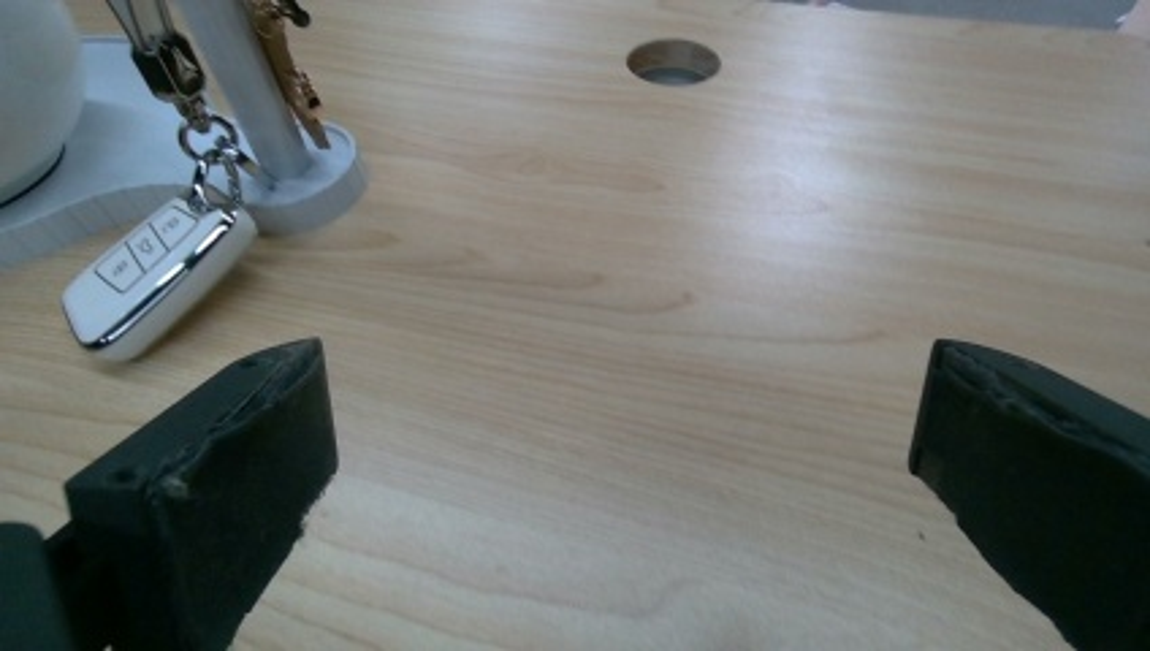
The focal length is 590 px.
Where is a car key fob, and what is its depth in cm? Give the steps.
Position in the image: (153, 275)
Edge pixels: (79, 342), (227, 206)
Apparent size = sqrt((227 - 79)**2 + (342 - 206)**2) = 201 px
True size ~ 6.2 cm
Distance from the camera = focal length * true size / apparent size = 590 * 6.2 / 201 = 18.2 cm
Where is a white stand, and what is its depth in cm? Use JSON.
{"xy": [120, 172], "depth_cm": 24.4}
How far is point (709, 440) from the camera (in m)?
0.175
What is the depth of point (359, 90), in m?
0.304
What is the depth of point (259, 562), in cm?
6.9
